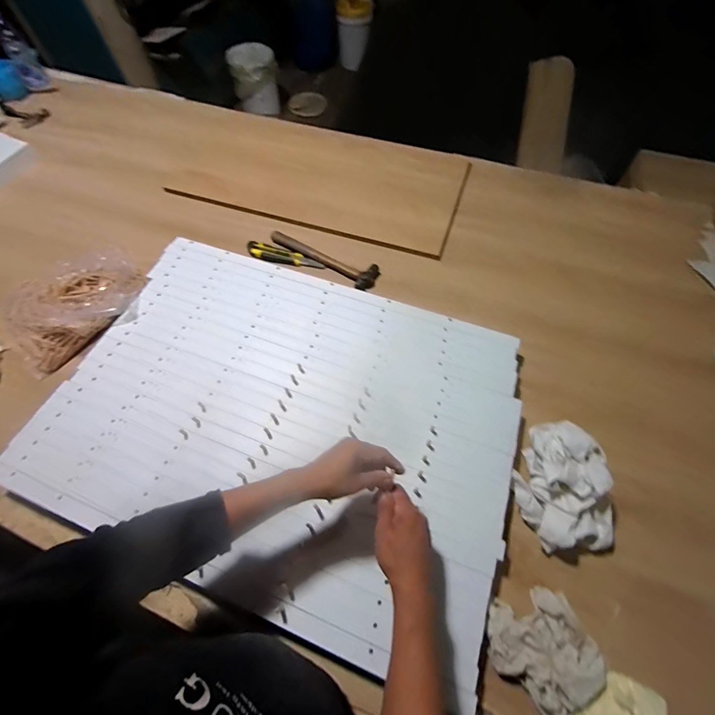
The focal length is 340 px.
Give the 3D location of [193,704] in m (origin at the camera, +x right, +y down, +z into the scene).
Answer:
(-0.108, 0.228, 0.225)

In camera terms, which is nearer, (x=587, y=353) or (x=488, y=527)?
(x=488, y=527)

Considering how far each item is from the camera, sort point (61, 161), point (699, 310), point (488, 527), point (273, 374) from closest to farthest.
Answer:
point (488, 527), point (273, 374), point (699, 310), point (61, 161)

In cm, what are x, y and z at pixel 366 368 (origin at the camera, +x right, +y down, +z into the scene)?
(1.6, 2.0, 63.6)

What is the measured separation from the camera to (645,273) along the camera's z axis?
79.0 cm

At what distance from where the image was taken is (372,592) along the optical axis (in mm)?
471

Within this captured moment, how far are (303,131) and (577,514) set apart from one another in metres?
1.145

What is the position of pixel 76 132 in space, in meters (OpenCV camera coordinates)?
(-0.870, -0.698, 1.057)

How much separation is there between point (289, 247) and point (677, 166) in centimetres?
183.7

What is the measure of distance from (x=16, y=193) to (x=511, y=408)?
50.77 inches

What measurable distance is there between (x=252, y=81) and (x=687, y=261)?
260.4 centimetres

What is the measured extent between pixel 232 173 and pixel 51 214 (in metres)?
0.489

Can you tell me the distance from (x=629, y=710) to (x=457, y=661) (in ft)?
0.719

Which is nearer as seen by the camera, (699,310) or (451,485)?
(451,485)

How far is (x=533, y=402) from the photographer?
64.9 centimetres

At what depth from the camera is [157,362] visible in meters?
0.638

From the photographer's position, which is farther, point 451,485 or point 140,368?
point 140,368

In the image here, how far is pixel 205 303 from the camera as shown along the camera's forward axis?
0.708 m

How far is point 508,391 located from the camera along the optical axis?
1.974ft

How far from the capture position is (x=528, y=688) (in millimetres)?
445

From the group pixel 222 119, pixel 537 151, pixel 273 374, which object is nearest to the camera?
pixel 273 374

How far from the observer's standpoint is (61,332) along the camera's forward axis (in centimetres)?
67.7

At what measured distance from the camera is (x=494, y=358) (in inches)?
24.83
